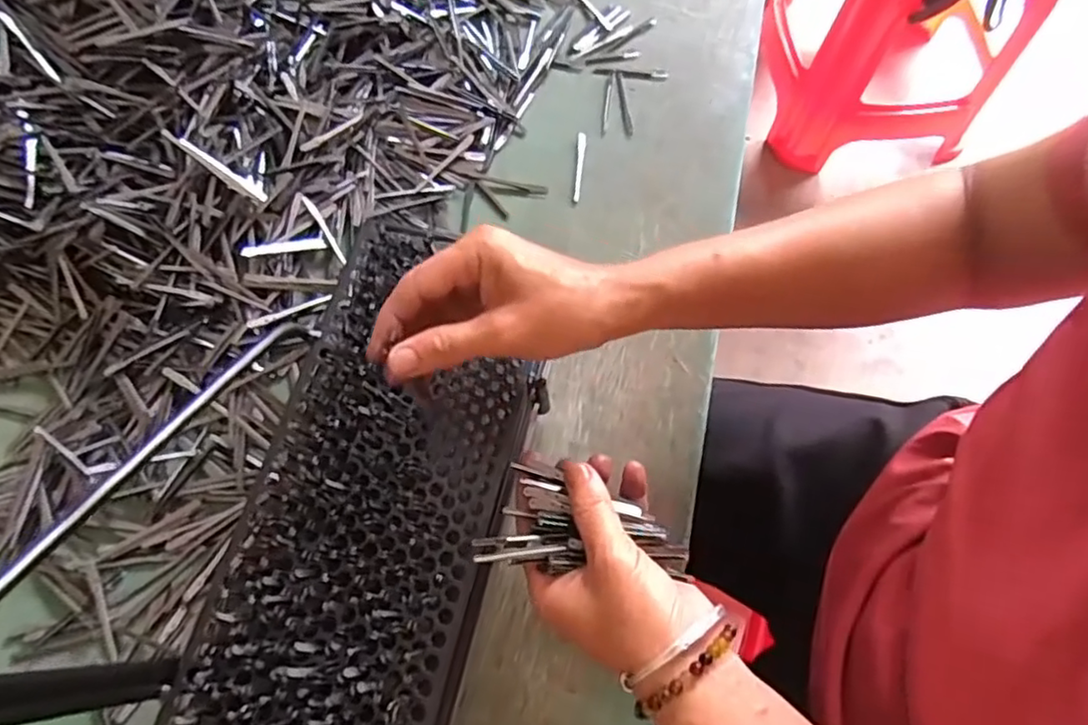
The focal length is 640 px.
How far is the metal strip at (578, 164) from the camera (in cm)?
54.1
